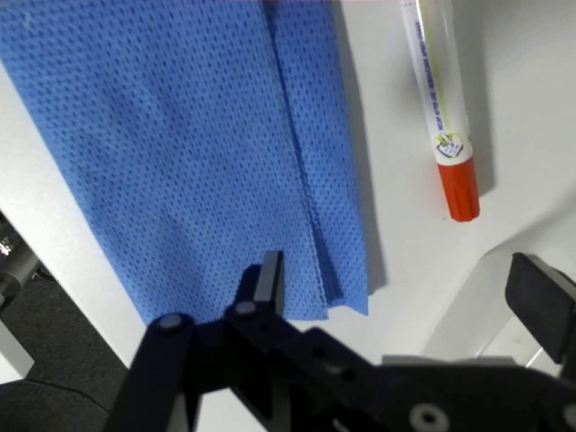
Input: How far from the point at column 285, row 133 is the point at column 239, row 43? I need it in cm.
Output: 4.3
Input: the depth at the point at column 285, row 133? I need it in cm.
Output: 20.3
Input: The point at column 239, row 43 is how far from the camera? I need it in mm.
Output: 180
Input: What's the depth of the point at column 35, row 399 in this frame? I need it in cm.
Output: 130.2
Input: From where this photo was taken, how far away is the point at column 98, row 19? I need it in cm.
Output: 17.2
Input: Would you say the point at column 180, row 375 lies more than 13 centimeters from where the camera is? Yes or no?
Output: No.
